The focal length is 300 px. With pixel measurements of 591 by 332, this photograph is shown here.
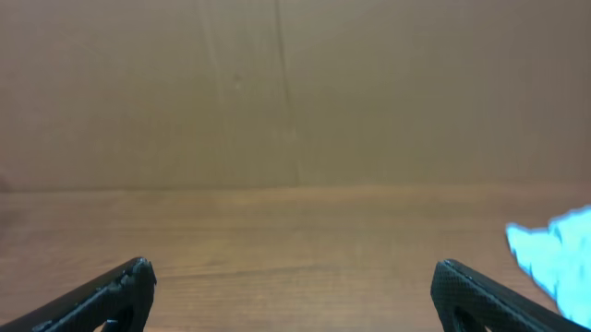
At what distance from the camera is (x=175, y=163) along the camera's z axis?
702 millimetres

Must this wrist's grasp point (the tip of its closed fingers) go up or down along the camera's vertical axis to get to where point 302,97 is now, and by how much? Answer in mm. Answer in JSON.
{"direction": "up", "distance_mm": 170}

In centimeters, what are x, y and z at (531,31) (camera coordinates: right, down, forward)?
(40.3, -22.5, 50.0)

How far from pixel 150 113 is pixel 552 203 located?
2.621ft

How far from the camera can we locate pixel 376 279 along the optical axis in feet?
1.298

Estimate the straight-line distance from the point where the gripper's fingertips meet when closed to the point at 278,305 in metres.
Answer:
0.312

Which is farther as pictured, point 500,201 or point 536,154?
point 536,154

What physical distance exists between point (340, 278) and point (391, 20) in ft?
1.442

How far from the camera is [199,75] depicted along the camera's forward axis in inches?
24.05

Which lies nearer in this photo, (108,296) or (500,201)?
(108,296)

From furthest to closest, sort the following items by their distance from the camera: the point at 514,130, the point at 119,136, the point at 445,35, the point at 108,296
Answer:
the point at 119,136
the point at 514,130
the point at 445,35
the point at 108,296

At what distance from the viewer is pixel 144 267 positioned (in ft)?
0.293

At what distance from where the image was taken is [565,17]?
0.487m

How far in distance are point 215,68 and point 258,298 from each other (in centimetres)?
43.9

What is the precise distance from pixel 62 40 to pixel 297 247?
2.126 feet

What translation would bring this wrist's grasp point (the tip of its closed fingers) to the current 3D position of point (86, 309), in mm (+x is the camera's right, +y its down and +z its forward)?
(-45, -3, -30)

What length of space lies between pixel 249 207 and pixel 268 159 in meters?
0.115

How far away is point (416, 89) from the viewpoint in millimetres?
562

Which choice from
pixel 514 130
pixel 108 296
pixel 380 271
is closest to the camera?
pixel 108 296

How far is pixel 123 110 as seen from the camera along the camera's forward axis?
0.668m

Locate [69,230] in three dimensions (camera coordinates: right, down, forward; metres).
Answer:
(-0.452, 0.133, 0.601)

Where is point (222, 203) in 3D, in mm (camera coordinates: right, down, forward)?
(-150, 82, 638)

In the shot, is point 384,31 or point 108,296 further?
point 384,31

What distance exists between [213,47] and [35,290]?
0.497 meters

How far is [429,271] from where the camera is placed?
398 millimetres

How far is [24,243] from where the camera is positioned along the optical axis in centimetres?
57.0

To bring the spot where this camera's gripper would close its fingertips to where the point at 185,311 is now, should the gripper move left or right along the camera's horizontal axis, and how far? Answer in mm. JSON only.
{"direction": "left", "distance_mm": 137}
